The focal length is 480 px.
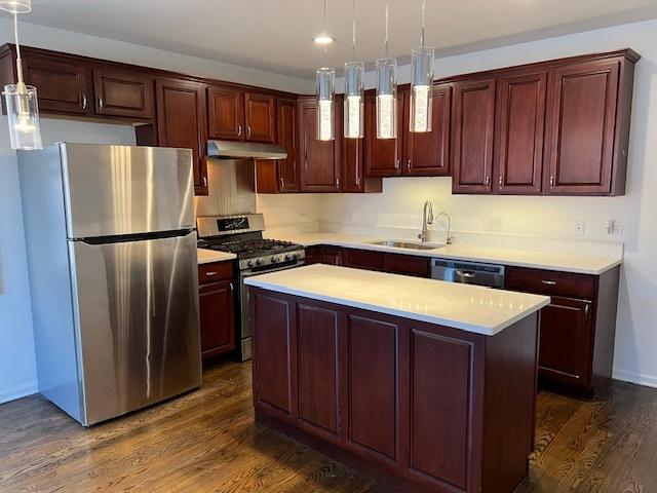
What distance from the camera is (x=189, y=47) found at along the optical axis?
386cm

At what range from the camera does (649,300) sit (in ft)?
11.3

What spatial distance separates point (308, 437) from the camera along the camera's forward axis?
2.73 metres

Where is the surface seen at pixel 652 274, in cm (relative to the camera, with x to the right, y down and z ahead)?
(229, 20, 342)

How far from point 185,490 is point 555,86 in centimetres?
343

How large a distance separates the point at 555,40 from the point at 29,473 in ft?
14.5

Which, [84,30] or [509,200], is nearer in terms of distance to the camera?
[84,30]

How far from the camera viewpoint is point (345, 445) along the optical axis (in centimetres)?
247

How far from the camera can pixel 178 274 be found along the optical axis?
327 cm

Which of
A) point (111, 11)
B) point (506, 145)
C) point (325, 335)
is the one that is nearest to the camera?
point (325, 335)

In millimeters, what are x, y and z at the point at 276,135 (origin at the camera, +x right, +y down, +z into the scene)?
(-486, -1043, 4531)

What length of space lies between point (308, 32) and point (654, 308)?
3.14 metres

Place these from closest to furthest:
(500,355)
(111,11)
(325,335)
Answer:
(500,355) → (325,335) → (111,11)

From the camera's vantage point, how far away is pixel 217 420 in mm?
3043

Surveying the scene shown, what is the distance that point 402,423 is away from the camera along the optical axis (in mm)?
2215

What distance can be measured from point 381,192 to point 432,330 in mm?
2987

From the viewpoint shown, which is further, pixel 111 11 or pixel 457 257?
pixel 457 257

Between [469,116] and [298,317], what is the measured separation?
2288mm

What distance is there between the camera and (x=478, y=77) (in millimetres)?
3766

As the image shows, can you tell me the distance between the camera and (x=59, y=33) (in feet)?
11.0

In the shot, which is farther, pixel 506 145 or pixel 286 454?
pixel 506 145

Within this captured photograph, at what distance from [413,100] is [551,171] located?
197 cm

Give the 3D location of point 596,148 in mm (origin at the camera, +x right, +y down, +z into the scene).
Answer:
(1821, -665, 3281)
